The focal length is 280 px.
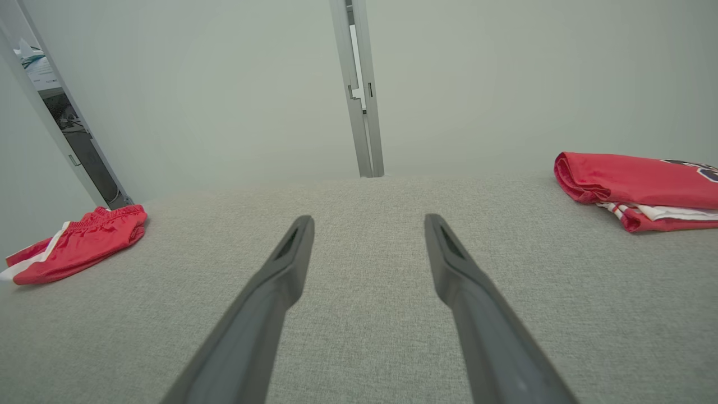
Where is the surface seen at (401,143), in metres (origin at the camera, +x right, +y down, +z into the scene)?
(0.121, -0.159, 0.776)

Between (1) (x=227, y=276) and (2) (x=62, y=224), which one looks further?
(2) (x=62, y=224)

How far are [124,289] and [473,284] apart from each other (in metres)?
0.415

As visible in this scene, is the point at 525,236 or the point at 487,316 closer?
the point at 487,316

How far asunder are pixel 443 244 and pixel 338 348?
0.567 ft

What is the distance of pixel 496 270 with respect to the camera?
0.858ft

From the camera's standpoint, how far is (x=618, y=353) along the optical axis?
184 millimetres

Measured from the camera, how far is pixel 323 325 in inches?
9.47

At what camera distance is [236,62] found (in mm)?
759

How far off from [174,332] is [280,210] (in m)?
0.215

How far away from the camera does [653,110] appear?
60.6cm

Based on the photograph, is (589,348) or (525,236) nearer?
(589,348)

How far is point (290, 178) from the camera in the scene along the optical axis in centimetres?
90.4

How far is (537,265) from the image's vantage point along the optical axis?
0.260 m

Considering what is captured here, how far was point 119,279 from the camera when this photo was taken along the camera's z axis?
34.8 cm

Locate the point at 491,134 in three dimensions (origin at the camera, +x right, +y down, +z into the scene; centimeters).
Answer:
(34.5, -17.2, 71.3)

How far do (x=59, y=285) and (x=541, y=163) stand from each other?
993mm
